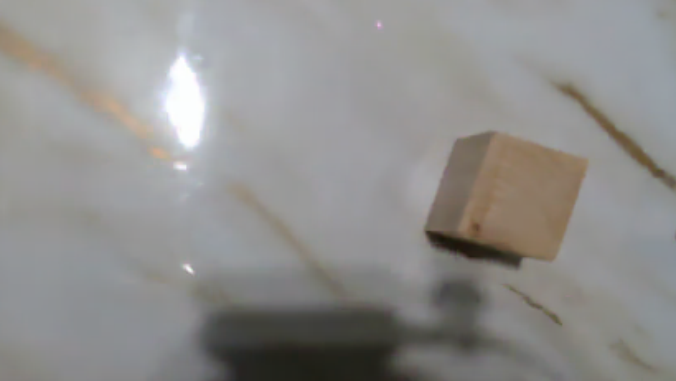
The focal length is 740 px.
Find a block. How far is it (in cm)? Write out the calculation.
Location: (510, 183)
Edges: (444, 176), (569, 215)
Size in pixels = sqrt((569 - 444)**2 + (215 - 176)**2) = 131 px
Physical size ~ 6.1 cm
Distance = focal length * physical size / size in pixels = 740 * 6.1 / 131 = 34.5 cm
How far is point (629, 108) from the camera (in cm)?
39.1
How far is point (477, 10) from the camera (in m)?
0.384
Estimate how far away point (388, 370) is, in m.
0.395
